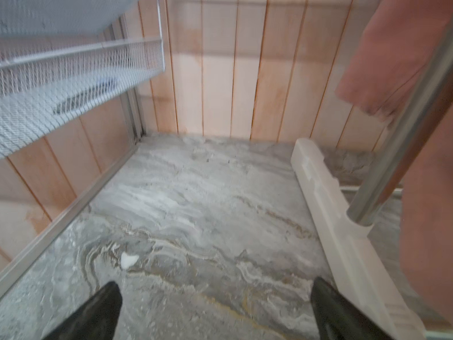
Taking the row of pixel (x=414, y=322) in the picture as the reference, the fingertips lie above it.
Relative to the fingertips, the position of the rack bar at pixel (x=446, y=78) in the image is higher.
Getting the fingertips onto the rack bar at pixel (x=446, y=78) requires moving 131 millimetres to the right, 85 millimetres up and 59 millimetres forward.
